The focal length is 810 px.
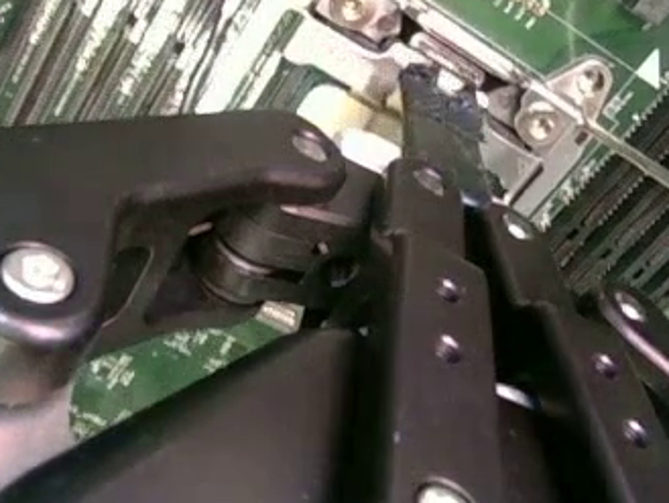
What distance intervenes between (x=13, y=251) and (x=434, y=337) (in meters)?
0.04

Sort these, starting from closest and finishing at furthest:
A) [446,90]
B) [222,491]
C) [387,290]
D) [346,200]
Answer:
[222,491] → [387,290] → [346,200] → [446,90]

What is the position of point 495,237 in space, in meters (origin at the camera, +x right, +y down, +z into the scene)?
(0.024, -0.002, 0.120)

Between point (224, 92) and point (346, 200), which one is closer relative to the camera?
point (346, 200)

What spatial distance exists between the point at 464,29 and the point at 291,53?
3.4cm

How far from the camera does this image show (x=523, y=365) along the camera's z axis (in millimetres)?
99

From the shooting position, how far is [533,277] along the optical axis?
112 millimetres

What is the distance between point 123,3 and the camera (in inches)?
6.06

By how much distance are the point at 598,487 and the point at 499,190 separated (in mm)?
97

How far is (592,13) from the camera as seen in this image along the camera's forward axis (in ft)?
0.51

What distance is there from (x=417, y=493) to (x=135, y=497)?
2.1 centimetres

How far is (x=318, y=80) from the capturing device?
160 millimetres

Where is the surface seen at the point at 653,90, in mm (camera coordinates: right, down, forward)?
(67, -34, 166)

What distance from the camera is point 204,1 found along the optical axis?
0.15 metres

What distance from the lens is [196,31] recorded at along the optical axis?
15.8 centimetres

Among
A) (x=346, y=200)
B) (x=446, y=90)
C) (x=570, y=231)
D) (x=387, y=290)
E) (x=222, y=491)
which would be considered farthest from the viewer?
(x=570, y=231)

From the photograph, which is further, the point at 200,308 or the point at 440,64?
the point at 440,64

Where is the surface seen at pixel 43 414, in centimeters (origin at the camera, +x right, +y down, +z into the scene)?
(-2.5, 1.4, 7.2)

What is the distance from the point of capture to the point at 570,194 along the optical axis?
0.588ft

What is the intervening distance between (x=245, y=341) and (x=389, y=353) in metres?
0.13

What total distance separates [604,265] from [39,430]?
0.487ft

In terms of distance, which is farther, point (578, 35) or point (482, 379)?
point (578, 35)

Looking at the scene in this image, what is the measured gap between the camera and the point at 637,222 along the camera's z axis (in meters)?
0.18
